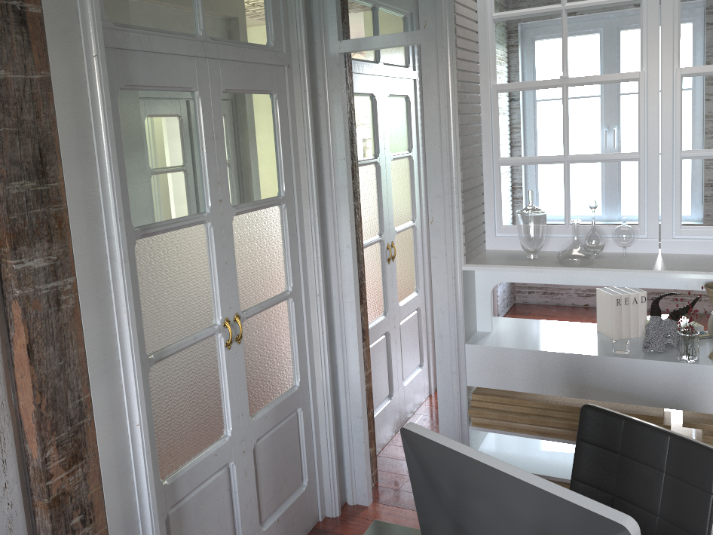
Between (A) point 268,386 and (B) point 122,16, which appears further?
(A) point 268,386

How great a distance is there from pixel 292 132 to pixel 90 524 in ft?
5.47

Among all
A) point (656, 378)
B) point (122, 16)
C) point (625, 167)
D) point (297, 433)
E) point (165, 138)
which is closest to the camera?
point (122, 16)

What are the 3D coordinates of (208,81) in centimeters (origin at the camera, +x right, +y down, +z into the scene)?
(-53, -66, 233)

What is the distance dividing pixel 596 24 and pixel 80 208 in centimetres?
215

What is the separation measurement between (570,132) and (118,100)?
6.13ft

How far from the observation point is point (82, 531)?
1864 mm

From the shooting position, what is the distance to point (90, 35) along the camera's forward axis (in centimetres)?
178

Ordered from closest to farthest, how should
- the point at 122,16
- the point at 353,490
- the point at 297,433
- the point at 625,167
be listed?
the point at 122,16, the point at 625,167, the point at 297,433, the point at 353,490

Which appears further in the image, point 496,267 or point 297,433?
point 297,433

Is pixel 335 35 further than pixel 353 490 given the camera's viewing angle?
No

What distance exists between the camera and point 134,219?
6.77ft

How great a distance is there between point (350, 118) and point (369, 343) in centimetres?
124

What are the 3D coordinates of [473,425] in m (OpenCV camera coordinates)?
(0.51, 0.69, 2.97)

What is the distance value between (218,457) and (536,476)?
1.61m

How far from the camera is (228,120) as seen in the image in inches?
97.3

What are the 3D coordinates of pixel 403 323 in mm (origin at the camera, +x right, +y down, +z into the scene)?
(288, 342, 4121)

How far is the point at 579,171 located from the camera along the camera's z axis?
288 centimetres

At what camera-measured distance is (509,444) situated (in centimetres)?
315

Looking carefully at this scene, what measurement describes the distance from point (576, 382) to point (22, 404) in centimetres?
201

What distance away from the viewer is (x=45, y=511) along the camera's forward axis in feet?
5.79

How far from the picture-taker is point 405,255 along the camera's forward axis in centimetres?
414

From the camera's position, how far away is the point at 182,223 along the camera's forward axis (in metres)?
2.24
